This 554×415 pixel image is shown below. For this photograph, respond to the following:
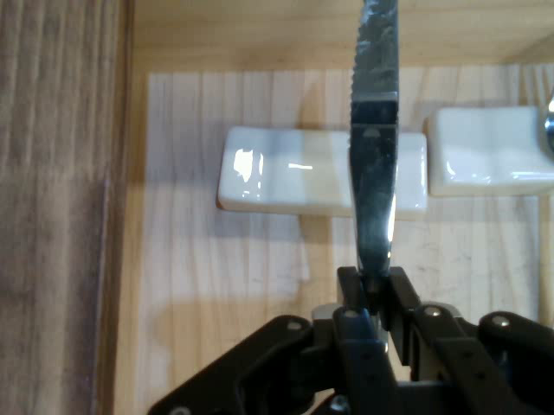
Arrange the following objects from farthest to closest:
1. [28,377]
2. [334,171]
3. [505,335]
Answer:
[334,171] > [28,377] > [505,335]

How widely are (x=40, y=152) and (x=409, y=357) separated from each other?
0.433ft

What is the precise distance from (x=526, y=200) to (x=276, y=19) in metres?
0.15

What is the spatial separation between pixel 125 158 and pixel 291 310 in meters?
0.12

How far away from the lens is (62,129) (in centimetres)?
17.5

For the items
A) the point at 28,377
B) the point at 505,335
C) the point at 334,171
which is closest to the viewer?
the point at 505,335

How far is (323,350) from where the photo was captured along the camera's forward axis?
5.27 inches

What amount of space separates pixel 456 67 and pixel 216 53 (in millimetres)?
127

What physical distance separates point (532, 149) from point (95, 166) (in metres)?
0.20

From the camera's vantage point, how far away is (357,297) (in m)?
0.16

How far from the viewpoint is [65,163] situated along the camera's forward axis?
0.566 ft

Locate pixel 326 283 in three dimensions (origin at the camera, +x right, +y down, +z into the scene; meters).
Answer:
(0.025, 0.038, 0.263)

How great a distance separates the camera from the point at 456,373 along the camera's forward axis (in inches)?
4.12

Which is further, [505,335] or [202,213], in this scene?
[202,213]

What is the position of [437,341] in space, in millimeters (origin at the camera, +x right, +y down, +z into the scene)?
(36, 30, 117)

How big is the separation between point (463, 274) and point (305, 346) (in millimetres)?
155

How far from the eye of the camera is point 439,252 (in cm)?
26.5

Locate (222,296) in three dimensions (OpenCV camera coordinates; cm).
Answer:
(-2.8, 4.5, 26.5)

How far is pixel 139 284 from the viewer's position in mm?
269

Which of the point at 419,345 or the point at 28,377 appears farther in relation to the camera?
the point at 28,377

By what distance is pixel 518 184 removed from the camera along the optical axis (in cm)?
25.4

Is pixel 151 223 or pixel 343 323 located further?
pixel 151 223

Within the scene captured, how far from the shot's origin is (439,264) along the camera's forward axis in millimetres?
264
